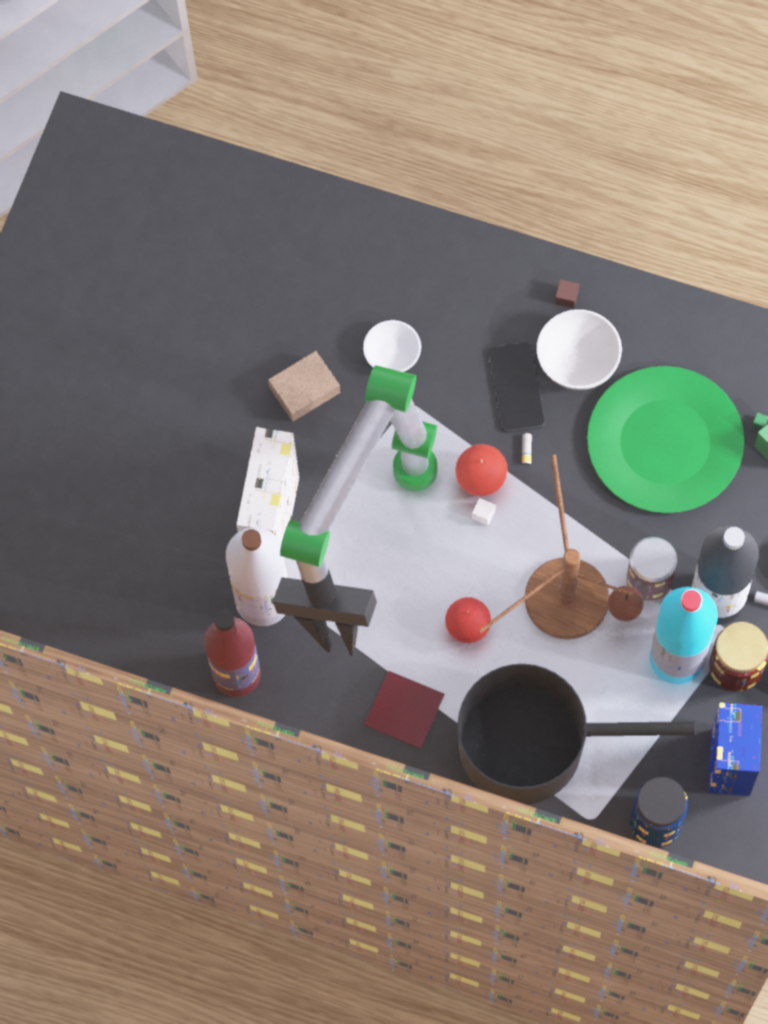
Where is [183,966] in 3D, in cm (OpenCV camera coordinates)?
(-36.8, 83.4, 568.2)

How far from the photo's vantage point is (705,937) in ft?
14.89

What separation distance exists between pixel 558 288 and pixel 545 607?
546mm

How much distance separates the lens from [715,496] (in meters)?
4.99

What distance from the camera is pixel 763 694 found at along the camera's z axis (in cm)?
490.0

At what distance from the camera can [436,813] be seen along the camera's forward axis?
4386 millimetres

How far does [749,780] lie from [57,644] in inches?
44.06

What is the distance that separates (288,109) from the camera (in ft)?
20.50

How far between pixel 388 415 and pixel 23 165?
2017 millimetres

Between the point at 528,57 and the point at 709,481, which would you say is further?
the point at 528,57

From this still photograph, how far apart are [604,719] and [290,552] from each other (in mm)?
714

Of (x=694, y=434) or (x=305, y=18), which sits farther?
(x=305, y=18)

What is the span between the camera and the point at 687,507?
16.358ft

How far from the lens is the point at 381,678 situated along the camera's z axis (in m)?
4.92

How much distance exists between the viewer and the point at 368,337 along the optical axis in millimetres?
5085

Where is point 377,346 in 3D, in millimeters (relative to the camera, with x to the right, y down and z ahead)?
(-11, -273, 5101)

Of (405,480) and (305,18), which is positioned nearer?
(405,480)
